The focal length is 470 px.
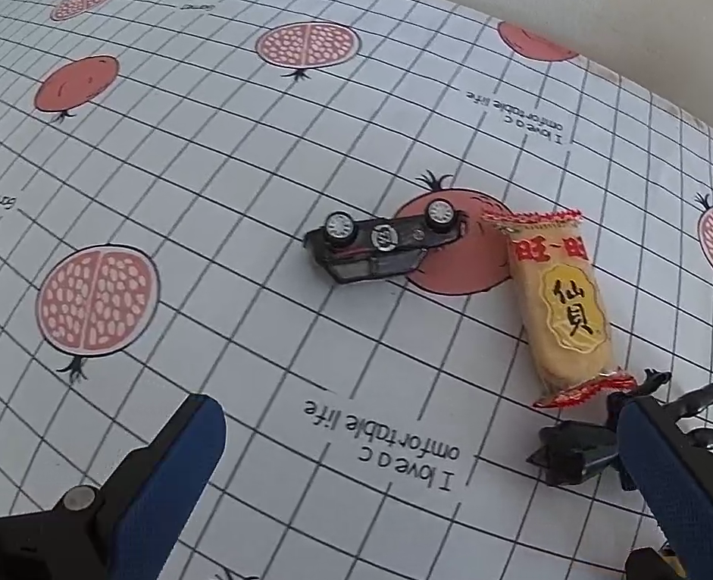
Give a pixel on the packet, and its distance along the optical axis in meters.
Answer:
[565,311], 0.185 meters

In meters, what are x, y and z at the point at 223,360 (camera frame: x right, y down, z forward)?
(-0.059, 0.031, 0.198)

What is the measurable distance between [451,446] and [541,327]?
63mm

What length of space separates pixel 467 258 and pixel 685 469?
166mm

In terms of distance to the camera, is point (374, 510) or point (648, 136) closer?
point (374, 510)

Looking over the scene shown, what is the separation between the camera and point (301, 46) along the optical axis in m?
0.29

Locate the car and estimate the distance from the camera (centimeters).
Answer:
(383, 242), 19.3 centimeters

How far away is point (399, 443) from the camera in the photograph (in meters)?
0.19

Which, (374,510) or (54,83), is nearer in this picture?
(374,510)

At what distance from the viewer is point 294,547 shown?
0.17 metres

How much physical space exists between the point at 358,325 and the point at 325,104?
142mm

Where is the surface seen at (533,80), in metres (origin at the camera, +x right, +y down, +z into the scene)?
(0.124, -0.150, 0.291)

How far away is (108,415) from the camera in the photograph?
0.601 ft

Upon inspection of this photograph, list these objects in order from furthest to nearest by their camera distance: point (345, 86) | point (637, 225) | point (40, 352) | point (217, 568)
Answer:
point (345, 86) > point (637, 225) > point (40, 352) > point (217, 568)

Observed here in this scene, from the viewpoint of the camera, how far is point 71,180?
23.7 centimetres

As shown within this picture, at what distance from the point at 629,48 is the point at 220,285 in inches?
15.97

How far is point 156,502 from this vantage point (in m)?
0.08

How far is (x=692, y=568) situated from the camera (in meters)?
0.06

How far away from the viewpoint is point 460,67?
29.1 cm
